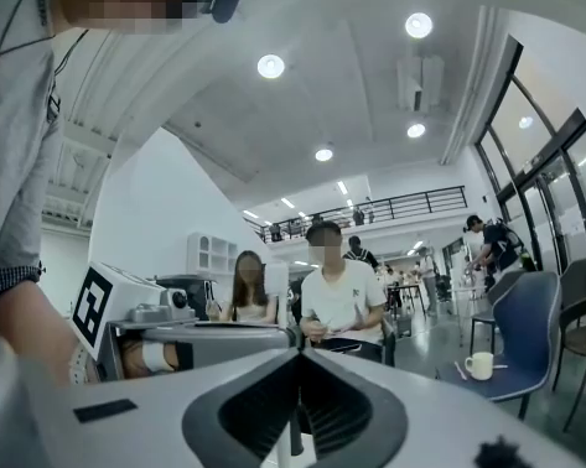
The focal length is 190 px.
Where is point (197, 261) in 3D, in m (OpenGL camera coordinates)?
(-1.523, -0.419, -2.791)

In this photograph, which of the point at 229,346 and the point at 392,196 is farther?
the point at 392,196

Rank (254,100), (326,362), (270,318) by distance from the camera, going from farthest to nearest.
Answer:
(254,100) → (270,318) → (326,362)

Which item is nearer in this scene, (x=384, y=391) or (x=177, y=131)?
(x=384, y=391)

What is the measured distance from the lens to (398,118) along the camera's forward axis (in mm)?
4776

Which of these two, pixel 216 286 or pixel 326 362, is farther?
pixel 216 286

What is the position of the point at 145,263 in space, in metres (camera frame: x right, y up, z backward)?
(-1.997, -0.344, -2.158)

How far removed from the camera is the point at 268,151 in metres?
6.518

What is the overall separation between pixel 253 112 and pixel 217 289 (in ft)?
16.974

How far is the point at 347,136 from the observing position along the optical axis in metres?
5.841

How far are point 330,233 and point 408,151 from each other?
666.0 centimetres

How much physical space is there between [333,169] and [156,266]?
20.304ft

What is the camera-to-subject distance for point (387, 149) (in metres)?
5.943

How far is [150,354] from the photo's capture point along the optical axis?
106 millimetres

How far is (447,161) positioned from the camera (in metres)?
5.164

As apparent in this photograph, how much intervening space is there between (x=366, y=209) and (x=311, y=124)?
3.339 m

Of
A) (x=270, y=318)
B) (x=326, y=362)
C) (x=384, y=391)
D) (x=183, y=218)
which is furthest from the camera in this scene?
(x=183, y=218)

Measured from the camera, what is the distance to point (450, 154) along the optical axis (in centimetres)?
481.9

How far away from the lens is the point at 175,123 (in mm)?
4771

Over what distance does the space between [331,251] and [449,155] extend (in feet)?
22.462

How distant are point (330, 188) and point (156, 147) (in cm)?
606.3

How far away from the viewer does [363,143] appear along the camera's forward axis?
238.29 inches

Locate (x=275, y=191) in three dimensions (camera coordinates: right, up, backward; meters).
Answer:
(-0.696, 1.715, -7.454)
